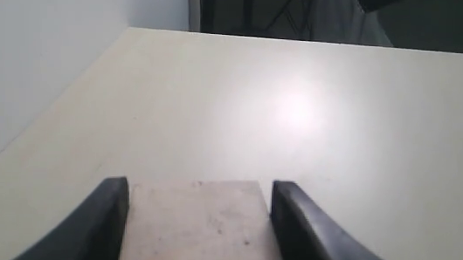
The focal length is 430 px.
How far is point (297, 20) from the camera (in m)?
2.71
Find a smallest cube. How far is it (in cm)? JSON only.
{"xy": [224, 253], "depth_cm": 8.0}
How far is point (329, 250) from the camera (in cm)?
8.1
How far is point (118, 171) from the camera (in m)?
0.54
